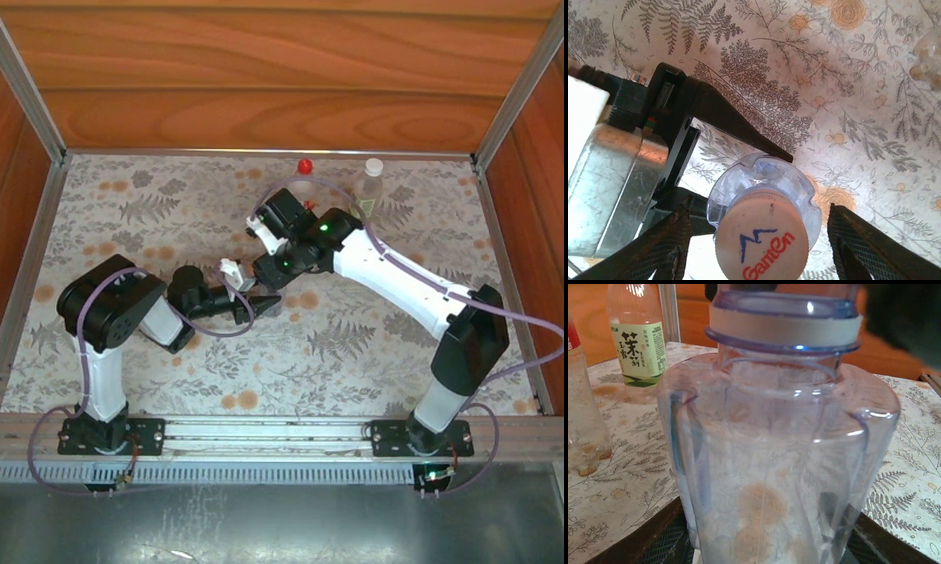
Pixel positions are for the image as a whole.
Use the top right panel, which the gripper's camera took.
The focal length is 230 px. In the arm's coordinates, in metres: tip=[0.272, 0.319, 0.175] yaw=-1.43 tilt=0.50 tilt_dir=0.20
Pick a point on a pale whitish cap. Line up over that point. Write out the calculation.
Pale whitish cap: at (762, 239)
Going straight down, the gripper lands at: (760, 218)
Offset right in the image ≈ 0.001 m
Offset up in the image ≈ -0.005 m
Image right, in the arm's axes = (cos(yaw), sin(yaw)) = (cos(-1.43), sin(-1.43)) = (0.140, -0.990)
Image up, in the arm's axes = (-sin(yaw), cos(yaw)) = (0.990, 0.140)
Move = offset right * image right + offset up * image up = 0.001 * (0.140, -0.990) + (-0.005) * (0.990, 0.140) = (-0.005, -0.002) m
Goal = tip + move = (0.272, 0.319) + (-0.005, -0.002) = (0.267, 0.317) m
Length of the move = sqrt((-0.005)^2 + (-0.002)^2) = 0.005 m
Already lined up (within 0.02 m)? 0.005 < 0.02, so yes
